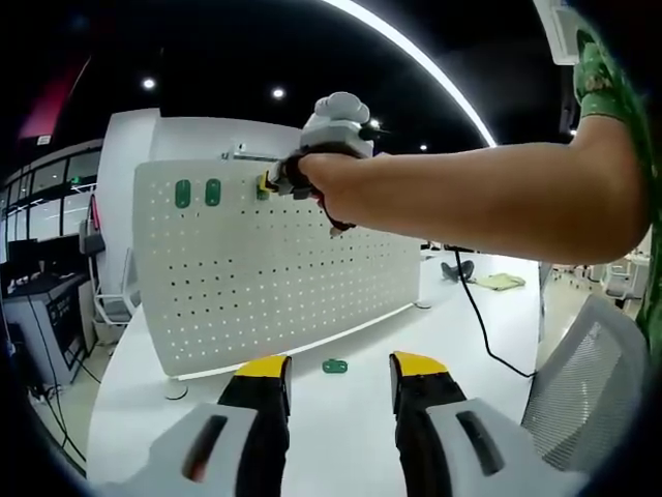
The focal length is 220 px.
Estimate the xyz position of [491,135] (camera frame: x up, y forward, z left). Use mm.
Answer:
(2033, 2639, -2663)

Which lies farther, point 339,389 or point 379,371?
point 379,371

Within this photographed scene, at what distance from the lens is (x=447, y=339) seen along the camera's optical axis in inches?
16.88

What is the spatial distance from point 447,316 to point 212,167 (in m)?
0.660

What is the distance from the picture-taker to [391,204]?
162mm

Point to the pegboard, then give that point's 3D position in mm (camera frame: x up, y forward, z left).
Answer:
(279, 269), at (-29, 385, 103)

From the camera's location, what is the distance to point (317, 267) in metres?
0.433

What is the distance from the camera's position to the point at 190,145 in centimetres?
202.2

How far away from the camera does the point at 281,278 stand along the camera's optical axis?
0.388 meters

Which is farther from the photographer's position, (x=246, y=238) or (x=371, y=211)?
(x=246, y=238)

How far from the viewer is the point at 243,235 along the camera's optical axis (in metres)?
0.338

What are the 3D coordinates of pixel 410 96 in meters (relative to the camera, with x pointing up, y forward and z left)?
(2.365, 2.547, -1.106)

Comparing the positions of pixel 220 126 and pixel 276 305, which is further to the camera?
pixel 220 126

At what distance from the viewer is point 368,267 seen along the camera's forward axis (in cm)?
52.3

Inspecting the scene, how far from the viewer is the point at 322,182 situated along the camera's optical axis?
0.672ft

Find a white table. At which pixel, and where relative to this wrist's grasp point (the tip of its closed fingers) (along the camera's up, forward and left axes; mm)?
(340,425), offset (-176, 100, -8)

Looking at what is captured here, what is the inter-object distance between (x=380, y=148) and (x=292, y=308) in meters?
4.597

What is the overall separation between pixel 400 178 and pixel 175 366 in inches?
16.97

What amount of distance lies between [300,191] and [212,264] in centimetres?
18.4
